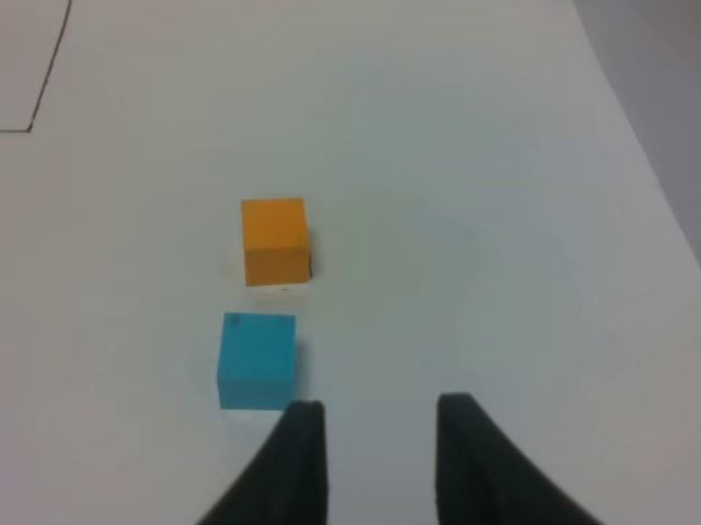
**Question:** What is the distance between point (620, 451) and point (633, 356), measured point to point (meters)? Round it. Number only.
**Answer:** 0.07

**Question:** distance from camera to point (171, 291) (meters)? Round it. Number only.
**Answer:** 0.42

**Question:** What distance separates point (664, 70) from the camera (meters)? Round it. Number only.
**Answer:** 0.54

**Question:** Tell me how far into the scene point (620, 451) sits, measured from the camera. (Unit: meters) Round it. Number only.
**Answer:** 0.37

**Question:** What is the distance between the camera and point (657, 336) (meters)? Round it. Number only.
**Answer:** 0.43

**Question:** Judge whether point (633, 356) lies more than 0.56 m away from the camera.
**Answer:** no

